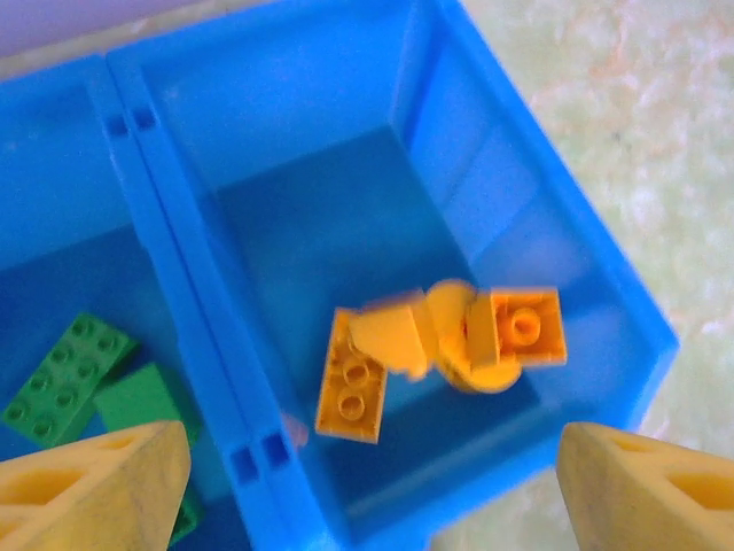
**Compute the depth of the green brick at column 52, row 408 in camera coordinates. Answer in m. Digits only.**
0.225

**What's the range from the camera to the green lego at column 189, row 515? Answer in m. Digits only.**
0.220

**Please work out how wide the green brick at column 52, row 408 is. Answer in m. Digits only.**
0.032

